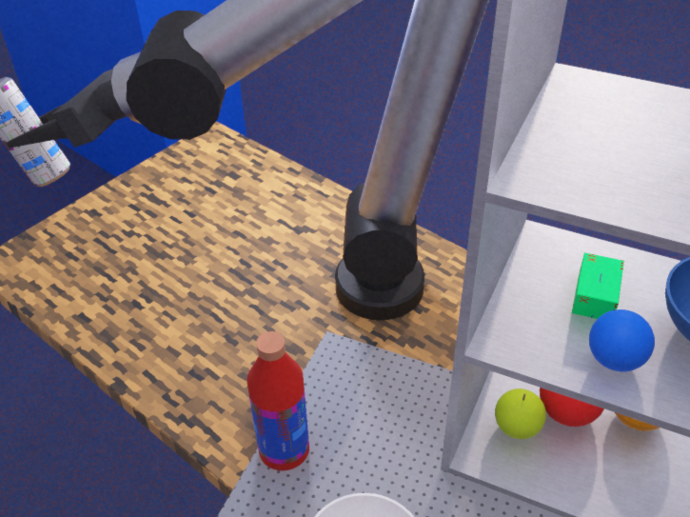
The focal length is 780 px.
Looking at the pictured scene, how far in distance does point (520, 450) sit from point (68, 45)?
2.046 metres

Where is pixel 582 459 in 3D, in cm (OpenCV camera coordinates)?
(28.3, 23.8, 92.7)

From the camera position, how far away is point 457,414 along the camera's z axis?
85.3 centimetres

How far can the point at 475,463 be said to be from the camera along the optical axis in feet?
3.036

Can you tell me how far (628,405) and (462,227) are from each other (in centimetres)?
178.5

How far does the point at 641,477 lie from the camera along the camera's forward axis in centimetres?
90.8

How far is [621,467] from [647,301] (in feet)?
0.718

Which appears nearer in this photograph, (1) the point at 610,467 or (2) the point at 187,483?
(1) the point at 610,467

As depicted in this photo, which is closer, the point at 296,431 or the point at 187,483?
the point at 296,431

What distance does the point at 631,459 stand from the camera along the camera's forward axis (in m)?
0.926

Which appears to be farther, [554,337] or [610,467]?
[610,467]

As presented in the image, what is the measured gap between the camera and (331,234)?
124.5cm

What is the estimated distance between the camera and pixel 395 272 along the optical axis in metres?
1.054

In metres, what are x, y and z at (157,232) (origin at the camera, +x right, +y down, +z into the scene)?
(-0.303, -0.042, 1.257)

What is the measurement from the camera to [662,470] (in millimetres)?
914

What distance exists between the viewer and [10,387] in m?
2.061

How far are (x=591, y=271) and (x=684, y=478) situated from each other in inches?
11.39

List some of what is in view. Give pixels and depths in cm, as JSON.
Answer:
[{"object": "ball", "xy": [621, 340], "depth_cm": 72.3}, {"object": "can", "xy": [16, 123], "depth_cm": 95.6}, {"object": "bottle", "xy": [278, 405], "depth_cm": 84.4}, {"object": "box", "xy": [598, 286], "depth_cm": 80.5}]
